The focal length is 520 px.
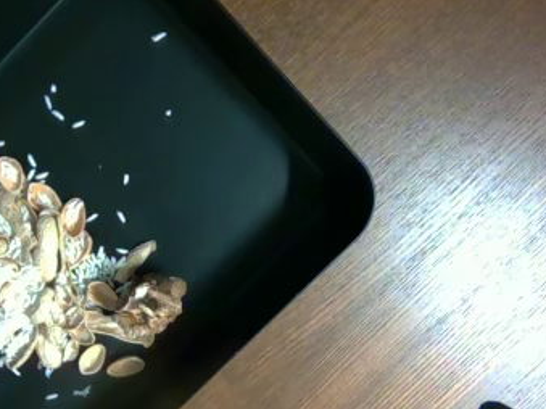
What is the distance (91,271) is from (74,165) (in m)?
0.055

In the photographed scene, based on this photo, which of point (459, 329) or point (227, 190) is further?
point (459, 329)

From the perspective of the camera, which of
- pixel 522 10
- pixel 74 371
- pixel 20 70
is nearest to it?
pixel 20 70

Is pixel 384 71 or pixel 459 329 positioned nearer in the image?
pixel 384 71

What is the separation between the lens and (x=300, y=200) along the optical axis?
0.286m

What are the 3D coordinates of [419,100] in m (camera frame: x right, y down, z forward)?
(0.077, -0.055, 0.294)

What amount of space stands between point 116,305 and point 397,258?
0.157 meters

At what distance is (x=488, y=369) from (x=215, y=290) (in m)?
0.176

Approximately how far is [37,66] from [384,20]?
178 mm

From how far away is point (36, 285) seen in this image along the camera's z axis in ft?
0.841

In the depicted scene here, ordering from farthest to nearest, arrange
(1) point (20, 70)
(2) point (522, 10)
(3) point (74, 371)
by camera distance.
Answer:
(2) point (522, 10), (3) point (74, 371), (1) point (20, 70)

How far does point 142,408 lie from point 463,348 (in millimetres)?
191

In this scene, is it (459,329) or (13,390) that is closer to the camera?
(13,390)

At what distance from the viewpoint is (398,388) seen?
0.315 metres

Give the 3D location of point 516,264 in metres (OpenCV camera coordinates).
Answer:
(0.141, 0.036, 0.319)

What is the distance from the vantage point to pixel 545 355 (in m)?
0.332

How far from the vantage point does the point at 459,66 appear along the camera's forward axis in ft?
0.971

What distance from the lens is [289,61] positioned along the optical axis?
0.276m

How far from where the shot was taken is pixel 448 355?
12.55 inches

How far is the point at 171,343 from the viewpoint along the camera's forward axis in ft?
0.916

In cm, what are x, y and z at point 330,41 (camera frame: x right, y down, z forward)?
(2.9, -8.4, 27.9)

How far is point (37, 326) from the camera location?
259 millimetres

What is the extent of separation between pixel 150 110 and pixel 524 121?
8.07 inches
